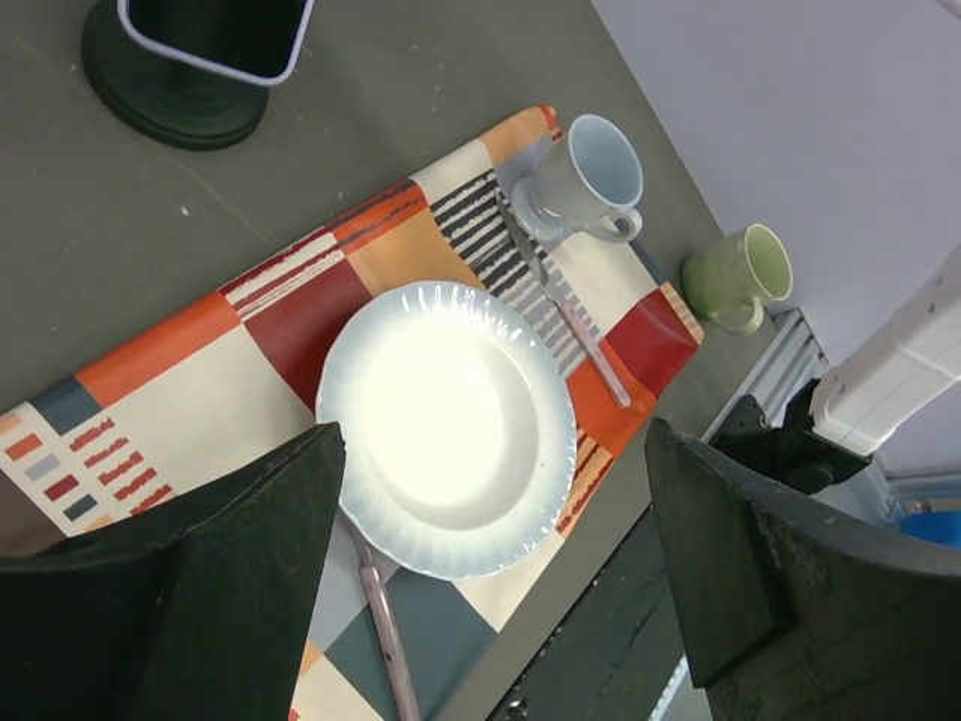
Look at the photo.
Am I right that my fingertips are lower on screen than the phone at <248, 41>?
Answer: Yes.
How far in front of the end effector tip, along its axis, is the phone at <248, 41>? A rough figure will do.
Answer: 9 in.
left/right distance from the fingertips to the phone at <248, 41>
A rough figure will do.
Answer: Left 5 in.
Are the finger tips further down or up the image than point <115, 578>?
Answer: Up.
